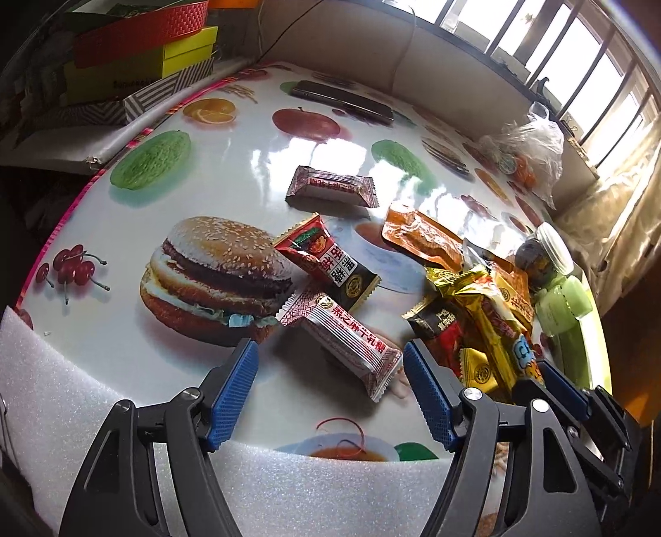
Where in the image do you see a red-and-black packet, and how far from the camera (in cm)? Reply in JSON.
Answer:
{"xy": [331, 264], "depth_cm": 14.1}

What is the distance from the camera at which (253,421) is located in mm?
109

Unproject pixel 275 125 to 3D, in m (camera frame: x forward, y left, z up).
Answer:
(0.238, 0.058, 0.166)

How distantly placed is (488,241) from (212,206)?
282 mm

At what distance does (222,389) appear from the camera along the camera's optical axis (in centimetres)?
7.6

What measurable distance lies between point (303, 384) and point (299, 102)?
1.120 feet

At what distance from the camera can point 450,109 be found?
46.5cm

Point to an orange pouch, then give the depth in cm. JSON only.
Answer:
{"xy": [422, 240], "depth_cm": 20.0}

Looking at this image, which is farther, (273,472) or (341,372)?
(341,372)

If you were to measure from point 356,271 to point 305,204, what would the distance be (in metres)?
0.07

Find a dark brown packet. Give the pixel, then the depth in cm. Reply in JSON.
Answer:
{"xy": [331, 190], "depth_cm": 18.8}

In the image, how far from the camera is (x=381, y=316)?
0.525 ft

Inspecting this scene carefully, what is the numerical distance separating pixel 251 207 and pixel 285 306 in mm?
81

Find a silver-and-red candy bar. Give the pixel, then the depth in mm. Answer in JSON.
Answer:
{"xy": [351, 343], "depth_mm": 126}

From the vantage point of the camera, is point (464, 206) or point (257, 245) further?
point (464, 206)

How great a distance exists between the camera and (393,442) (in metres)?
0.12

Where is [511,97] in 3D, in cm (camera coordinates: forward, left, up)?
(38.5, -45.3, 44.7)

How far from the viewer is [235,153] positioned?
0.20 metres

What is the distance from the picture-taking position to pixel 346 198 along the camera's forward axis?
0.19 metres

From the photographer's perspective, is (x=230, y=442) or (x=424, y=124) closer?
(x=230, y=442)

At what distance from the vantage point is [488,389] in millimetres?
138
